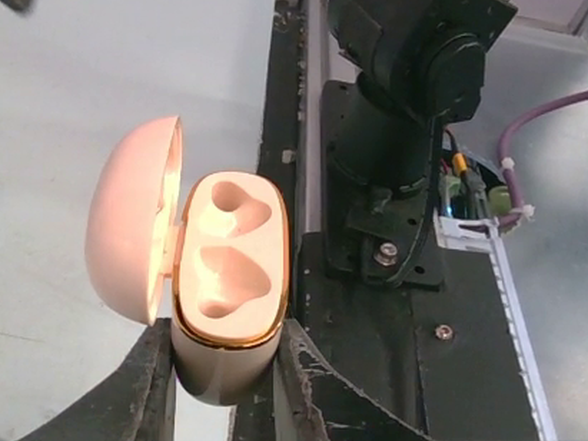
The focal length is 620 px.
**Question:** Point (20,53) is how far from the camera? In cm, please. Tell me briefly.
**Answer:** The estimated depth of point (20,53) from the camera is 45.4 cm.

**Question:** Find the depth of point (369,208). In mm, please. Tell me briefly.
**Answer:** From the lens, point (369,208) is about 383 mm away.

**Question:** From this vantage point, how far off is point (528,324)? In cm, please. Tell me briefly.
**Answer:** From the lens, point (528,324) is about 36.2 cm away.

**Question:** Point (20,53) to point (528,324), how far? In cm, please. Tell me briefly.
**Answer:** A string stretched from point (20,53) to point (528,324) would measure 39.8 cm.

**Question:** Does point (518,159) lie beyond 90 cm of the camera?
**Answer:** Nope.

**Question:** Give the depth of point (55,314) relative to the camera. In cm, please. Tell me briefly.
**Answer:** Point (55,314) is at a depth of 29.8 cm.

